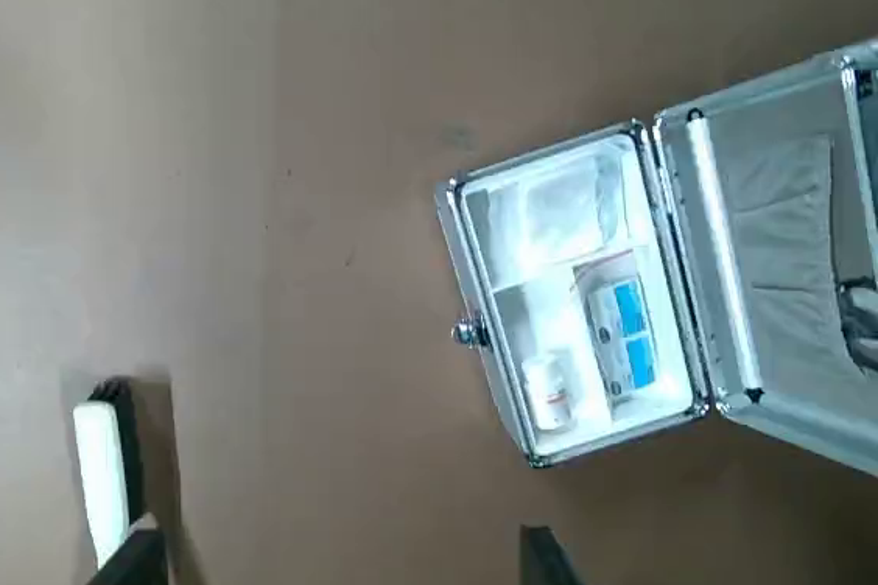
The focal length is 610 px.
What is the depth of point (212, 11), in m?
0.543
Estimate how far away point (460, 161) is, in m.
0.572
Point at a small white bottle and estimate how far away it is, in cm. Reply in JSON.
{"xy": [540, 369], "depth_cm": 50.4}
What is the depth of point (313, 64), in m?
0.553
